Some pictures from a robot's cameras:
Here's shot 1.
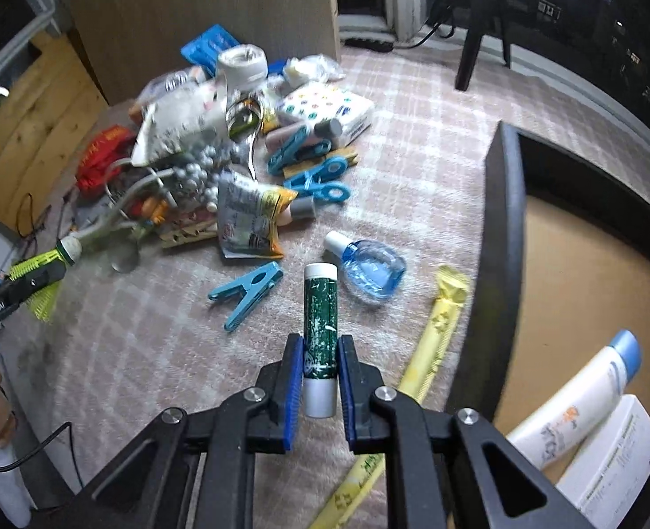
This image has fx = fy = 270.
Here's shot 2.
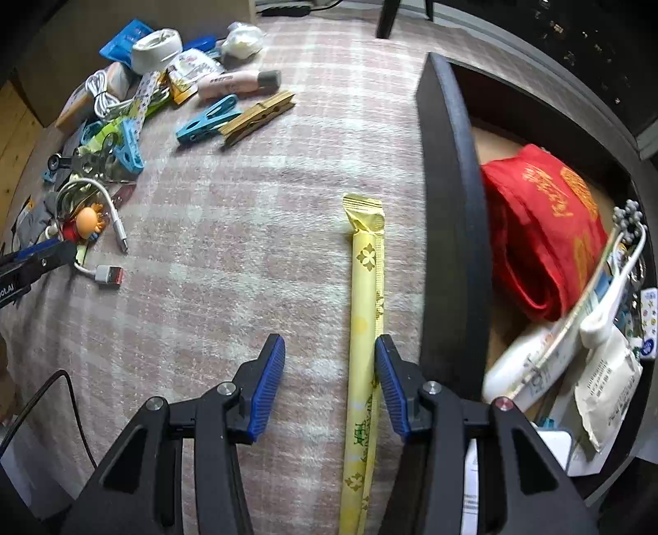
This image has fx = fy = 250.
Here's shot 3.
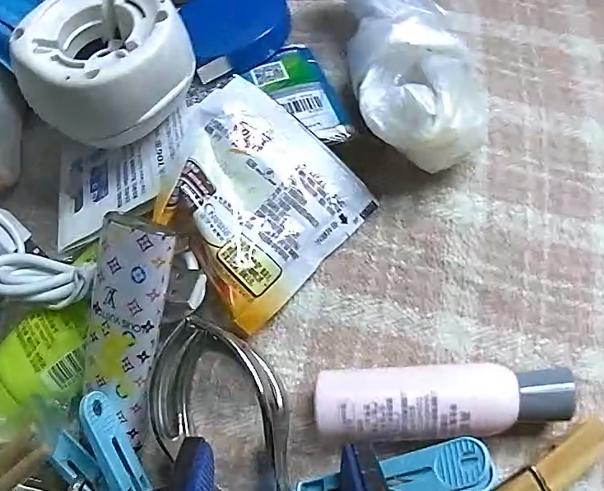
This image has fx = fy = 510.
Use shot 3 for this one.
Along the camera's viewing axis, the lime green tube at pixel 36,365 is 13.9 centimeters out.
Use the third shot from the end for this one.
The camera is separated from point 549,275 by 14.9 centimeters.
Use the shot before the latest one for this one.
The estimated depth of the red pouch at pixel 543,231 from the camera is 9.0 centimeters.
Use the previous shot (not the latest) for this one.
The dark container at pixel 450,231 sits 10.6 centimeters from the camera.
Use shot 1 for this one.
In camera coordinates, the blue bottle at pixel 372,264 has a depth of 16.8 centimeters.
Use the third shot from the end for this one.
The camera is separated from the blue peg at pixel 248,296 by 16.7 centimeters.
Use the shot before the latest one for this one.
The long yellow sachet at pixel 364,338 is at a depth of 12.0 centimeters.
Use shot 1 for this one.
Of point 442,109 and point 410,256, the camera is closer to point 410,256.
